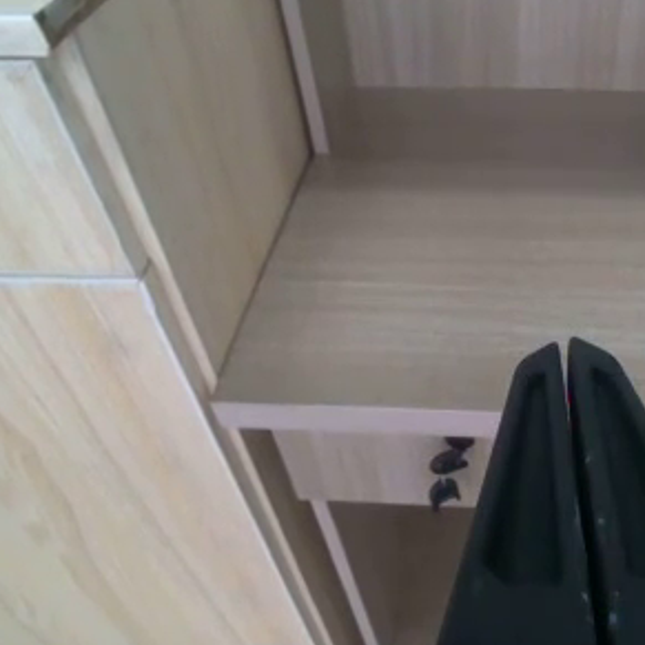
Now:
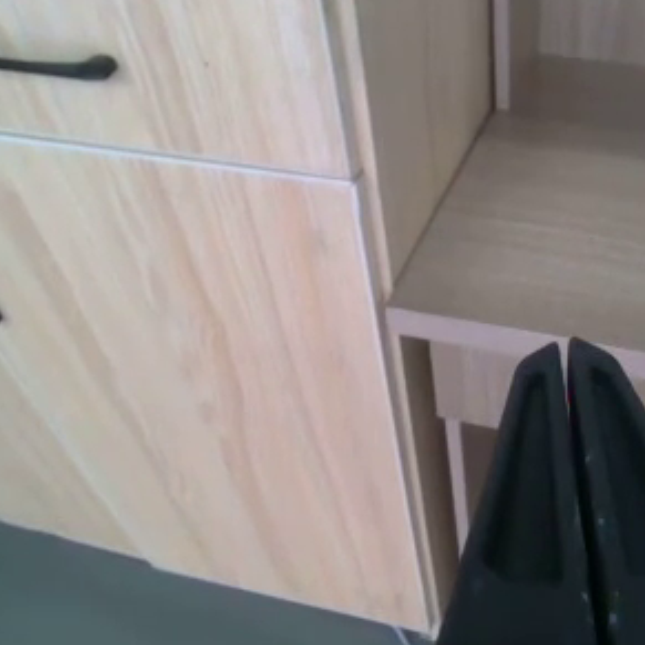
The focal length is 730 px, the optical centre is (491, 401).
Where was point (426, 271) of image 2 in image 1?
[254, 352]
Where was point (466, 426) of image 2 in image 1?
[334, 504]
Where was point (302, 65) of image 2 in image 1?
[44, 161]
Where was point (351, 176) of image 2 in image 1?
[135, 272]
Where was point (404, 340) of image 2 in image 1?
[243, 432]
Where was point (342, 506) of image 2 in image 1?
[215, 602]
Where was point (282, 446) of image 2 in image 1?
[132, 554]
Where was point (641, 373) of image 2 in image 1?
hidden
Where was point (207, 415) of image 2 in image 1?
[37, 536]
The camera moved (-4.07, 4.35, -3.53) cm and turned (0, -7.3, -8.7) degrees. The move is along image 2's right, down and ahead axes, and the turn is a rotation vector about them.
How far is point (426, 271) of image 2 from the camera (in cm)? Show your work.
In image 1: (254, 352)
Lens distortion: small
Corrected for the turn = (254, 352) rotated by (0, 7.3, 8.7) degrees = (363, 326)
Parallax in x = 363 − 426 = -63 px
Pixels from centre = 363 − 491 = -128 px
Depth = (focal length × move right − pixels from centre × move ahead) / parallax = (730 × (-4.07) − (-128) × (-3.53)) / (-63) = (-2971.1 − 451.84) / (-63) = -3422.94 / (-63) = 54.3 cm
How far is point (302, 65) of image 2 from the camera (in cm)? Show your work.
In image 1: (44, 161)
Lens distortion: small
Corrected for the turn = (44, 161) rotated by (0, 7.3, 8.7) degrees = (201, 122)
Parallax in x = 201 − 302 = -101 px
Pixels from centre = 201 − 491 = -290 px
Depth = (focal length × move right − pixels from centre × move ahead) / parallax = (730 × (-4.07) − (-290) × (-3.53)) / (-101) = (-2971.1 − 1023.7) / (-101) = -3994.8 / (-101) = 39.6 cm
